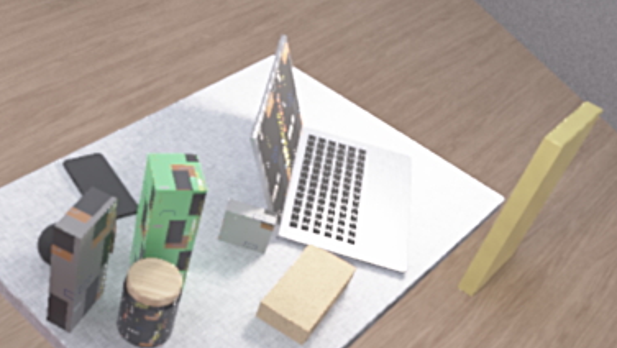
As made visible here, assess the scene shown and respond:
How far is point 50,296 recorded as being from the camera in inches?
40.58

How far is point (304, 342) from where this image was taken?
3.788 ft

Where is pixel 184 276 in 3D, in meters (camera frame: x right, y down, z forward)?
(-0.176, 0.147, 1.145)

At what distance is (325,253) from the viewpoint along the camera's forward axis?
1.266m

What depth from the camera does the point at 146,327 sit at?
104.3 cm

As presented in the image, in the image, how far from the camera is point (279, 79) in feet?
4.486

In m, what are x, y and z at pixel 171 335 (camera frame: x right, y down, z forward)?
(-0.188, 0.225, 1.107)

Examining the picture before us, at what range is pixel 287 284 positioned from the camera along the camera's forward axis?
119.5cm

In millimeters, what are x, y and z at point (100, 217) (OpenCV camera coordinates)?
(-257, 55, 983)

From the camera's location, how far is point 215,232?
1284mm

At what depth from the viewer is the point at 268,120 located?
127.3 cm

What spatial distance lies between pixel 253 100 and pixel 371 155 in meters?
0.252

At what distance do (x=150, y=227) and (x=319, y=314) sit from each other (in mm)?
279

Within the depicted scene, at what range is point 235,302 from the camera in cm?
118.5

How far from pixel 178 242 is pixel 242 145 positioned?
0.409 m

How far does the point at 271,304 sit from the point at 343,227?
247mm
